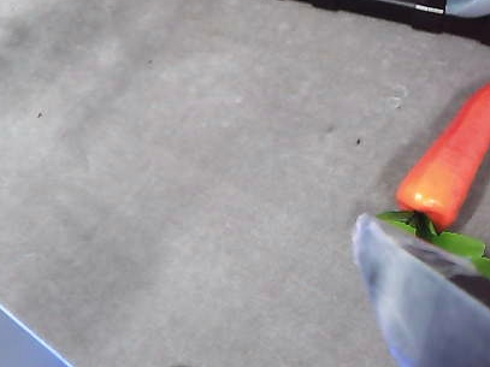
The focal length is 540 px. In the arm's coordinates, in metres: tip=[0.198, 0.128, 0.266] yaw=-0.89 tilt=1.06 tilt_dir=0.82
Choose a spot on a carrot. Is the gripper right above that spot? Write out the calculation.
Carrot: pixel (452, 159)
Spot straight below the gripper: below the picture
Offset right in the picture ≈ 0.140 m
Offset up in the picture ≈ 0.146 m
Picture right, in the arm's axes = (cos(yaw), sin(yaw)) = (cos(-0.89), sin(-0.89)) = (0.629, -0.777)
Picture up, in the arm's axes = (-sin(yaw), cos(yaw)) = (0.777, 0.629)
Move = offset right * picture right + offset up * picture up = 0.140 * (0.629, -0.777) + 0.146 * (0.777, 0.629) = (0.202, -0.017) m
New position = tip + move = (0.198, 0.128) + (0.202, -0.017) = (0.400, 0.111) m
Distance to move = sqrt(0.202^2 + (-0.017)^2) = 0.203 m
Lined up (within 0.02 m)? 0.203 >= 0.02, so no
